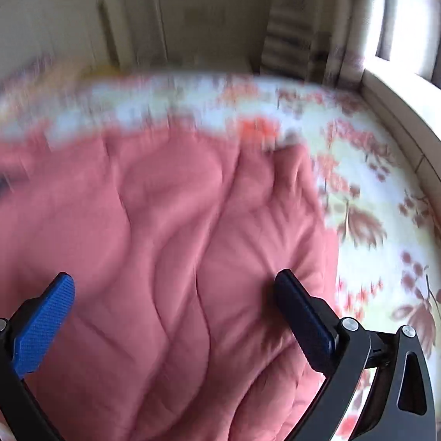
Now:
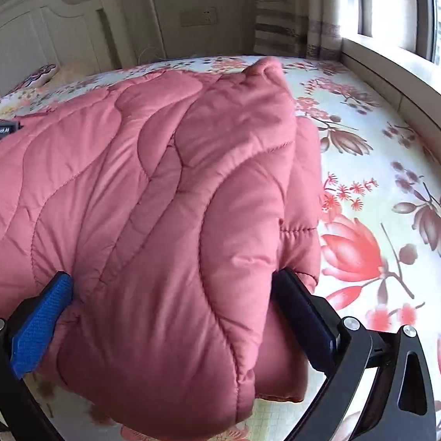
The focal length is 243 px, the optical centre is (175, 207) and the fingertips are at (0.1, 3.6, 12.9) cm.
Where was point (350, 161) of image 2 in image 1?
[363, 258]
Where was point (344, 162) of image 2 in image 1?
[358, 260]
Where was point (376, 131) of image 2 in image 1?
[392, 207]
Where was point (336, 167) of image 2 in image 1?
[348, 270]
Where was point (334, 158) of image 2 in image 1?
[349, 256]
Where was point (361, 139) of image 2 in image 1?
[377, 222]
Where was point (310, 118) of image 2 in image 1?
[330, 191]
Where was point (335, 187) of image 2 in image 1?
[343, 295]
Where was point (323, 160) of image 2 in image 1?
[339, 262]
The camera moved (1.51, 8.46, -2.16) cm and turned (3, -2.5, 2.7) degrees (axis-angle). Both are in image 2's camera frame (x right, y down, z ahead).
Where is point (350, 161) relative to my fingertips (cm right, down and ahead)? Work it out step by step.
Match in image 1: (363, 258)
Lens distortion: too large to triangulate
Estimated depth ~ 17.1 cm
Right of the camera ~ 15.5 cm
Down from the camera ~ -4.1 cm
Offset = (right, down, depth) - fingertips = (15.5, -4.1, 17.1) - (0.1, 3.6, 12.9) = (15.4, -7.7, 4.2) cm
Between the fingers? no
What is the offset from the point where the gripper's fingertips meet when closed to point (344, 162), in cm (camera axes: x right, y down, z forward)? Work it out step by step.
Match in image 1: (358, 260)
Lens distortion: too large to triangulate
Estimated depth ~ 17.2 cm
Right of the camera ~ 14.9 cm
Down from the camera ~ -4.0 cm
Offset = (right, down, depth) - fingertips = (14.9, -4.0, 17.2) - (0.1, 3.6, 12.9) = (14.8, -7.6, 4.3) cm
Between the fingers? no
